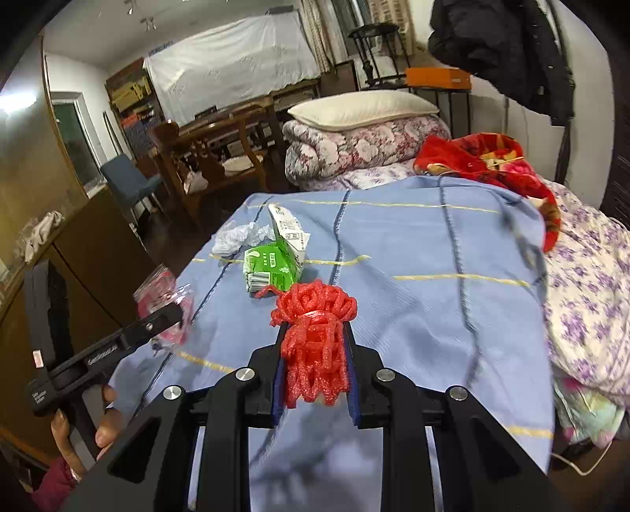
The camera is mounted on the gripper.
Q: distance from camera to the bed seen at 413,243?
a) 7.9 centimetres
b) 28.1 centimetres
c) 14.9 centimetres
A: b
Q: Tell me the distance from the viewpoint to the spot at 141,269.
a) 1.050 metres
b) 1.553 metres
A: a
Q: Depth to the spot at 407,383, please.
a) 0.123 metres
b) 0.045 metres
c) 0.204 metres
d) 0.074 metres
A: d
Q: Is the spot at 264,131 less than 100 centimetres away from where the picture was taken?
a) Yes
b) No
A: b
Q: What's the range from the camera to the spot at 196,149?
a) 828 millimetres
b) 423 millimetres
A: a
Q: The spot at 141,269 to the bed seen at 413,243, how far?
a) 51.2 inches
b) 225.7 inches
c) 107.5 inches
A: a
